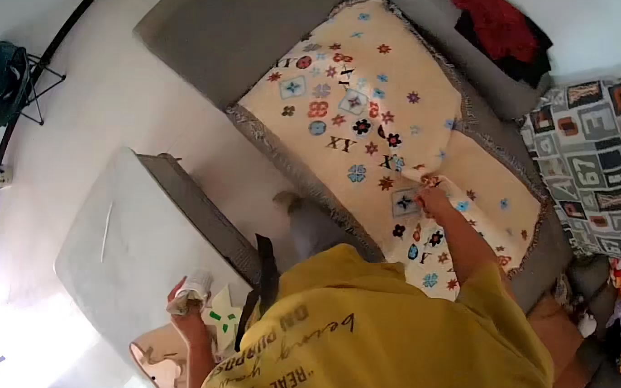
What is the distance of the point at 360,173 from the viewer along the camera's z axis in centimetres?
85.3

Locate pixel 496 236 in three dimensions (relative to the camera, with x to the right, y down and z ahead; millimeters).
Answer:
(648, 131, 802)

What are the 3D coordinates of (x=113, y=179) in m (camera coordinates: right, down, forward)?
(-0.692, -0.071, 0.806)

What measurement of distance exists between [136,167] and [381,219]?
822 mm

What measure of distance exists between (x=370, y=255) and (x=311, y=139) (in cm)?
41.3

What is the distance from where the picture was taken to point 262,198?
1259 millimetres

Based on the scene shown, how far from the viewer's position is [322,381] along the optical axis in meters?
0.183

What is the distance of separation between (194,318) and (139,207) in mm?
524

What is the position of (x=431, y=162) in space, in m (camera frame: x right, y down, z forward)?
(0.348, -0.097, 0.753)

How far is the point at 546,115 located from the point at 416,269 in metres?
0.762

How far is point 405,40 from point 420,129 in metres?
0.358

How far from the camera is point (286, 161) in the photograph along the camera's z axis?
881mm

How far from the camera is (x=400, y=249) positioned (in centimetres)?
83.7

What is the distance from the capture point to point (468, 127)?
0.816m

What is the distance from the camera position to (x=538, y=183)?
0.835 meters

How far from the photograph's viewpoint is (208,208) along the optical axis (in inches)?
41.37

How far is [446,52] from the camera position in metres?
0.839
